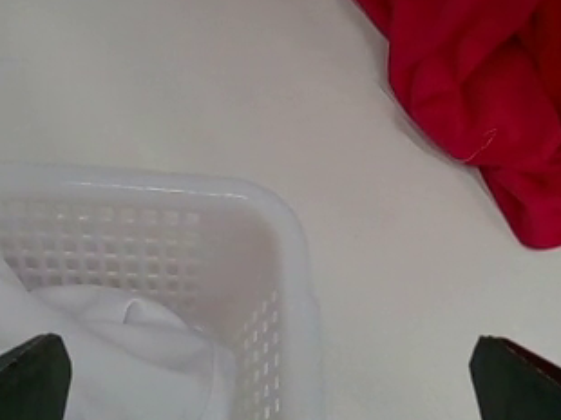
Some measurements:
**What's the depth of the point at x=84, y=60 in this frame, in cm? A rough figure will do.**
49 centimetres

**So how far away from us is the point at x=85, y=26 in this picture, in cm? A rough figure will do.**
51 centimetres

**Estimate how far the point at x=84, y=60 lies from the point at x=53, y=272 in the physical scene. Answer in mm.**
189 millimetres

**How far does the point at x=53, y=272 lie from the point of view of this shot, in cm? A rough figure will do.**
36 centimetres

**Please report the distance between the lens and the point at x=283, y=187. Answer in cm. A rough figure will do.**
46 centimetres

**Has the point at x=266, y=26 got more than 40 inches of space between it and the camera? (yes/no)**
no

